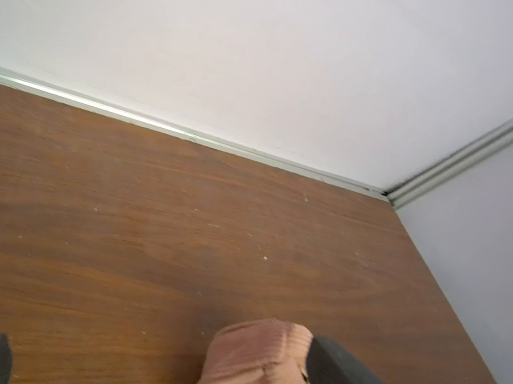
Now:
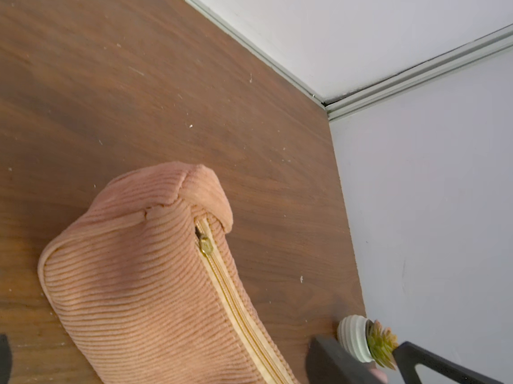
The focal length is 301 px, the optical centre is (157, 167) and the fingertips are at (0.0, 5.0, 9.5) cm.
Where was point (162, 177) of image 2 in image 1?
[269, 339]
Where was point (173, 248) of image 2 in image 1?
out of view
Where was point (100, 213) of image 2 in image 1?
[225, 369]
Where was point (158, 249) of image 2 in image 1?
out of view
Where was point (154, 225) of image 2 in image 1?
[272, 379]
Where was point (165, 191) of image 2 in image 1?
[275, 352]
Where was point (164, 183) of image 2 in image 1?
[272, 344]
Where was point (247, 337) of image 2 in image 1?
out of view
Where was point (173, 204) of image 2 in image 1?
[283, 362]
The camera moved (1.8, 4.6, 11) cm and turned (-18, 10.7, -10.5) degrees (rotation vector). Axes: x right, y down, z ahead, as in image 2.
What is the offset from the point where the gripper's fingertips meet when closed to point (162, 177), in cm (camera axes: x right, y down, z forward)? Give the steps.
In image 1: (269, 339)
Lens distortion: small, but non-square pixels can throw off triangulation
Estimated depth ≈ 16.8 cm
Right of the camera = (x - centre x) · depth / focal length = (162 - 157) · 16.8 / 301 = 0.3 cm
Down from the camera = (y - centre y) · depth / focal length = (177 - 167) · 16.8 / 301 = 0.6 cm
From the fingertips = (right, down, depth) - fingertips = (0.3, 0.6, 16.8) - (0.0, 5.0, 9.5) = (0.3, -4.4, 7.3) cm
Between the fingers? no
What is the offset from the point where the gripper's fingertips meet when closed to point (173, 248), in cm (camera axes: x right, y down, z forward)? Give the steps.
In image 1: out of view, so can't triangulate
Estimated depth ≈ 16.2 cm
Right of the camera ≈ 0.8 cm
Down from the camera ≈ 4.1 cm
From the fingertips = (right, down, depth) - fingertips = (0.8, 4.1, 16.2) - (0.0, 5.0, 9.5) = (0.8, -0.9, 6.7) cm
Between the fingers? no
